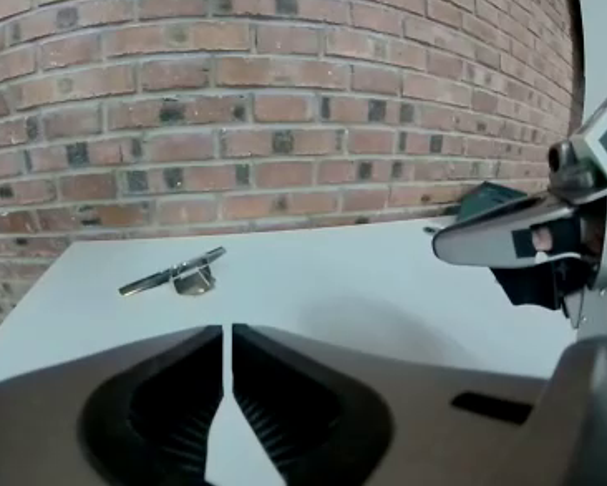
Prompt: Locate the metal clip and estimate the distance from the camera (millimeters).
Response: x=174, y=272, 297 mm

